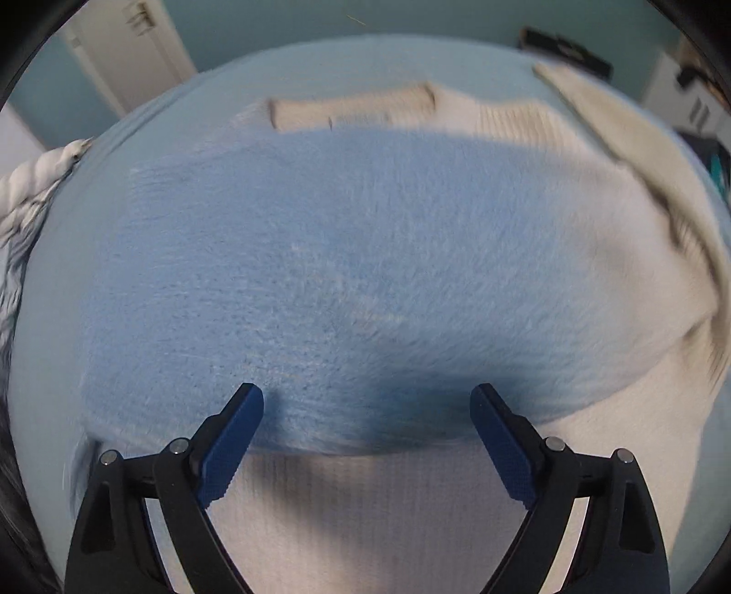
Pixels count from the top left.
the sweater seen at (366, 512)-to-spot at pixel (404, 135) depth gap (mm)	67
